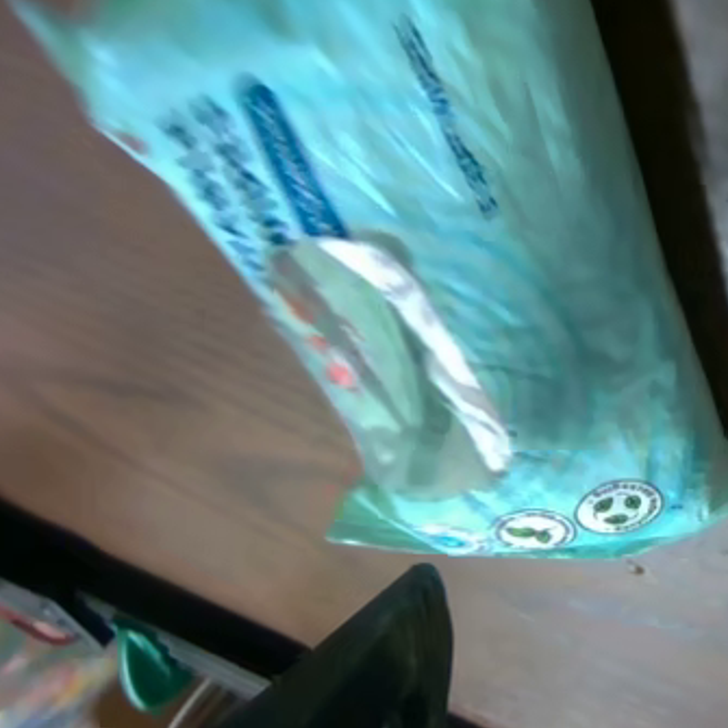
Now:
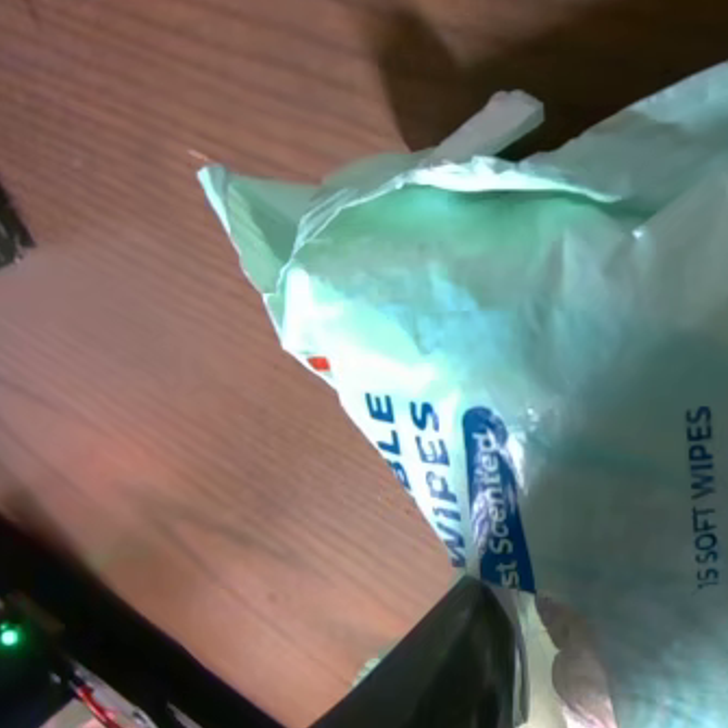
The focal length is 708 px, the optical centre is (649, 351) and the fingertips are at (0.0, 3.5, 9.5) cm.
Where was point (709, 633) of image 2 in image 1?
[519, 271]
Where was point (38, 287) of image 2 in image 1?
out of view
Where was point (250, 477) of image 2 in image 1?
[119, 312]
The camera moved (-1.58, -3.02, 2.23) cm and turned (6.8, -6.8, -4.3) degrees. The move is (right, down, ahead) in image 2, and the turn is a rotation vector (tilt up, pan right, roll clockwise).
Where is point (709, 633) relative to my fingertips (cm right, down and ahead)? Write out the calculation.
Same point in image 1: (519, 271)
Lens distortion: small
Without the rotation = (519, 271) rotated by (-6.8, 6.8, 4.3) degrees = (608, 350)
Shift in y = 350 - 633 = -283 px
Pixels from centre = 350 - 351 = -1 px
Depth = (focal length · move down - pixels from centre · move ahead) / shift = (708 · (-3.02) - (-1) · 2.23) / (-283) = (-2138.16 - (-2.23)) / (-283) = -2135.93 / (-283) = 7.5 cm
Right of the camera = (x - centre x) · depth / focal length = (709 - 649) · 7.5 / 708 = 0.6 cm
Down from the camera = (y - centre y) · depth / focal length = (633 - 351) · 7.5 / 708 = 3.0 cm
From the fingertips = (right, down, depth) - fingertips = (0.6, 3.0, 7.5) - (0.0, 3.5, 9.5) = (0.6, -0.5, -2.0) cm
If I closed now, would that point be between the fingertips? maybe
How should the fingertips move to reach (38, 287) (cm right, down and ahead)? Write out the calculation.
Same point in image 1: out of view, so can't triangulate
Estimated depth ≈ 18.8 cm
Right of the camera ≈ -16.5 cm
Down from the camera ≈ -1.7 cm
From the fingertips = (right, down, depth) - fingertips = (-16.5, -1.7, 18.8) - (0.0, 3.5, 9.5) = (-16.5, -5.2, 9.3) cm
If I closed now, would that point be between the fingertips? no
